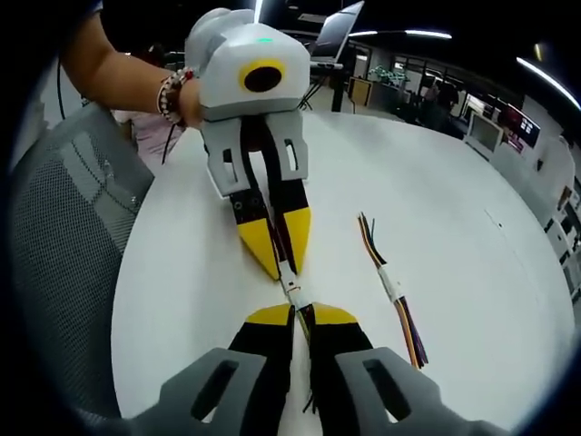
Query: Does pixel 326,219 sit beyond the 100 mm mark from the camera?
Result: Yes.
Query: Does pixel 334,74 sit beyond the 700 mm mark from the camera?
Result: No.
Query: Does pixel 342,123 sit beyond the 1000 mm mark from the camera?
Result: No.
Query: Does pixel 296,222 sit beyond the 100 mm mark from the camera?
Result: Yes.
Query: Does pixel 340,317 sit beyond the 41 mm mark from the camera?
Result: Yes.
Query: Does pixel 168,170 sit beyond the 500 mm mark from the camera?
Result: No.
